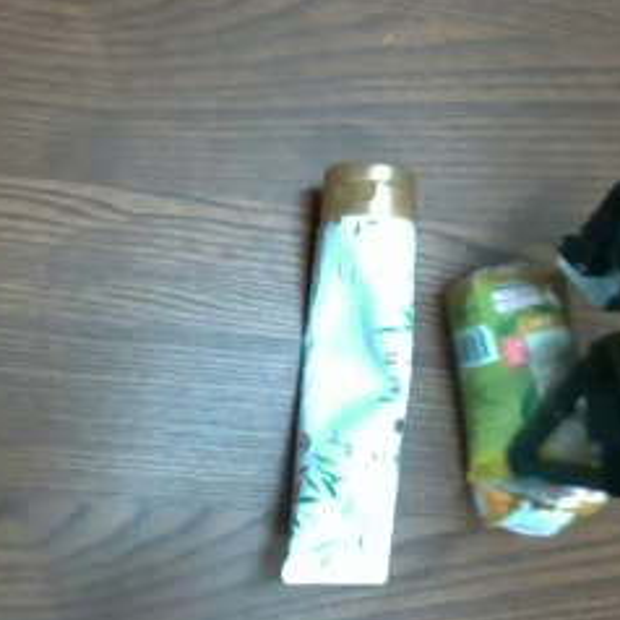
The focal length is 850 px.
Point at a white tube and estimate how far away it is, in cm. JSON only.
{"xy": [360, 324], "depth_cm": 41.9}
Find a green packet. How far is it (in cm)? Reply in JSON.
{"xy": [511, 334], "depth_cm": 41.8}
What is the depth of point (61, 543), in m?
0.42
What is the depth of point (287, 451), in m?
0.45
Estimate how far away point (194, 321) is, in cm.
44.2
